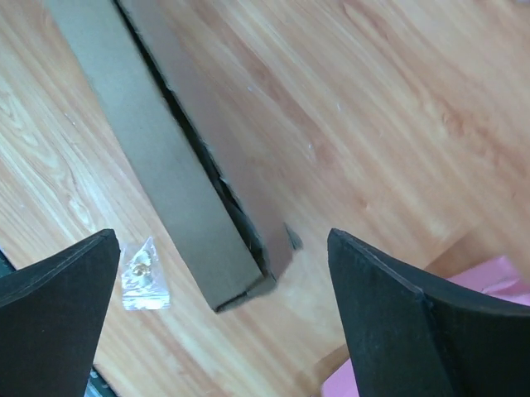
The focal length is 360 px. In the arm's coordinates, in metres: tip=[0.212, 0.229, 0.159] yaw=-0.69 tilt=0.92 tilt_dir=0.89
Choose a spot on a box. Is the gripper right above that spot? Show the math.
Box: at (222, 221)
Going straight down, the gripper lands at: (209, 237)
Offset right in the picture: about 0.006 m
Offset up in the picture: about 0.007 m
Picture right, in the arm's axes = (cos(yaw), sin(yaw)) = (cos(-0.69), sin(-0.69)) = (0.771, -0.637)
Picture up, in the arm's axes = (-sin(yaw), cos(yaw)) = (0.637, 0.771)
Move = offset right * picture right + offset up * picture up = 0.006 * (0.771, -0.637) + 0.007 * (0.637, 0.771) = (0.009, 0.002) m
New position = tip + move = (0.212, 0.229) + (0.009, 0.002) = (0.221, 0.231) m
Distance to move = sqrt(0.009^2 + 0.002^2) = 0.009 m
Lined up (within 0.02 m)? 0.009 < 0.02, so yes
